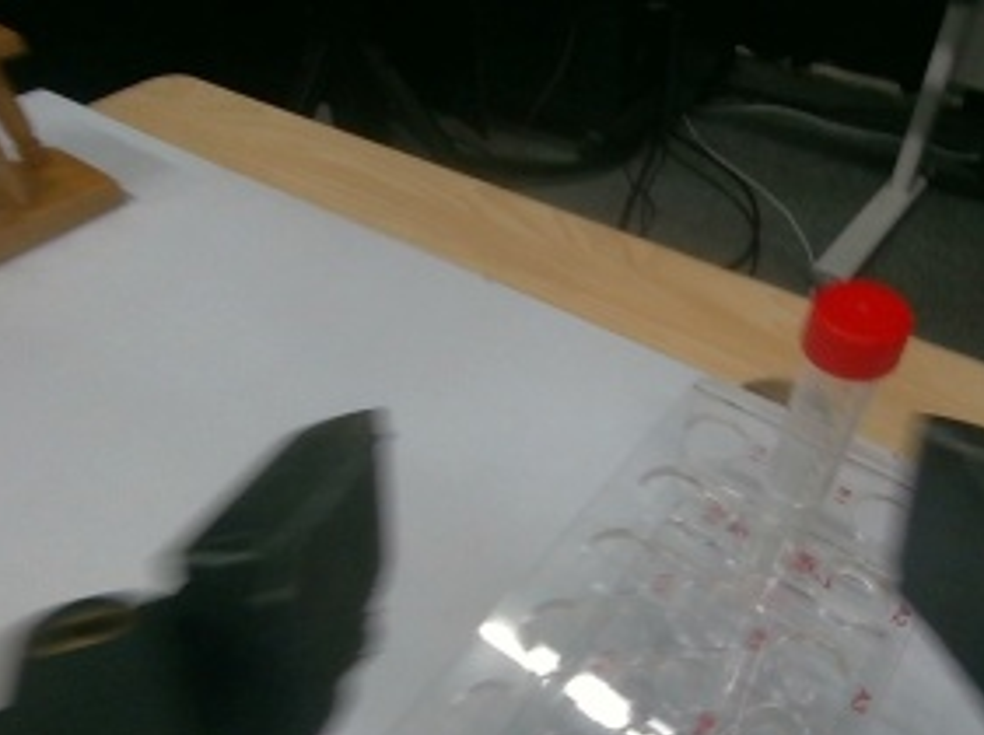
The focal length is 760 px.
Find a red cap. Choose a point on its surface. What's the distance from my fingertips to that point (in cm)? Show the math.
Where the fingertips would meet: pixel (626, 463), depth ≈ 11.2 cm
Red cap: pixel (859, 327), depth ≈ 15.3 cm
Forward = object depth − fingertip depth = 15.3 − 11.2 = 4.1 cm
Right of the fingertips ≈ 5.0 cm
Down from the fingertips ≈ -2.5 cm
Straight-line distance = √(forward² + right² + down²) = √(4.1² + 5.0² + (-2.5)²) = 6.9 cm
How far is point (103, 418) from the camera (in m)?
0.313
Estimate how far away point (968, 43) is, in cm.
134.8
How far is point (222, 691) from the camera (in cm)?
6.5
